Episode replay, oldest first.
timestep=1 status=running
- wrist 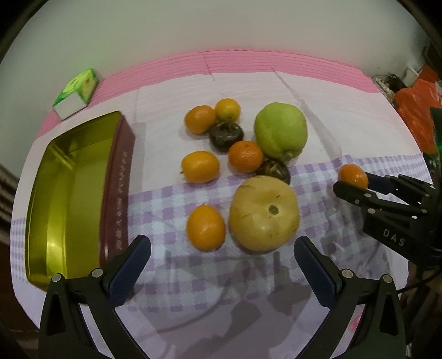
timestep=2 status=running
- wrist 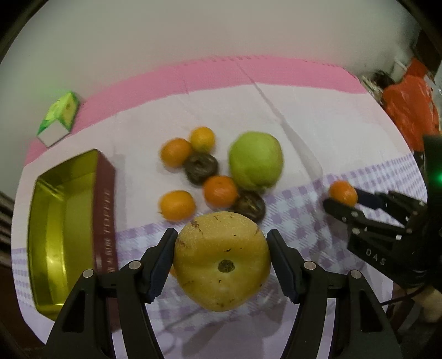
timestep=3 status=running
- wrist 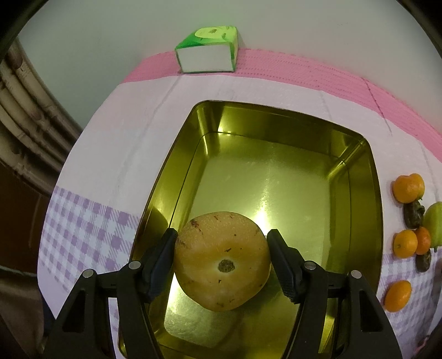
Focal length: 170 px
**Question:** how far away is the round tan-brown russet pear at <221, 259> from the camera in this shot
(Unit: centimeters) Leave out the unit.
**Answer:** 8.9

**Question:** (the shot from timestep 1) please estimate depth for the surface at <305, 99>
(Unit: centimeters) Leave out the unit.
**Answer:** 26.4

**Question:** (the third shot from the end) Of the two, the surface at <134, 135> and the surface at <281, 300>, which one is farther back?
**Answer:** surface at <134, 135>

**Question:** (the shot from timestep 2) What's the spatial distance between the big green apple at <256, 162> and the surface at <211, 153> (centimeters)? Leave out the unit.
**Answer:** 8.6

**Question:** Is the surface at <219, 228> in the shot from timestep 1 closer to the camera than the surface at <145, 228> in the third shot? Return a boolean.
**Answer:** False

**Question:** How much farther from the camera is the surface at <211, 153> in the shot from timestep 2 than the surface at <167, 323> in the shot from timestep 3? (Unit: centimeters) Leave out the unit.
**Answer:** 12.5

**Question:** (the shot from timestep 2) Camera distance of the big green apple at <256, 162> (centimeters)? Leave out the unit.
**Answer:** 16.7

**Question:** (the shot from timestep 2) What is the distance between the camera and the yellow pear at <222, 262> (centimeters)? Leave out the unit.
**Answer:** 9.1

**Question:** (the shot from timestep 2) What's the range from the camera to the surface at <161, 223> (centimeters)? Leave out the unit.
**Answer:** 19.1

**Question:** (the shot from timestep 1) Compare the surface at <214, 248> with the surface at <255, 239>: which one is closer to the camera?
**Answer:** surface at <255, 239>

